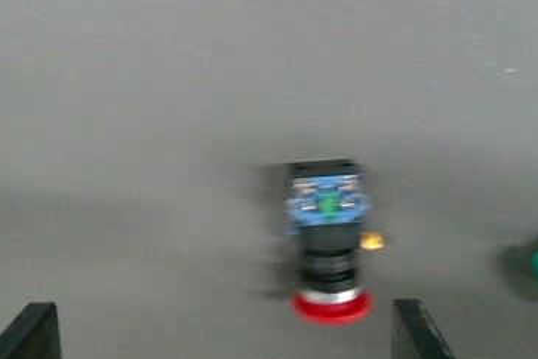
Centering the tool tip on the red-capped button seen at (328, 244) calls for a sideways translation of 4.1 cm right.
To be level with the red-capped button seen at (328, 244), the gripper must still advance 11.0 cm.
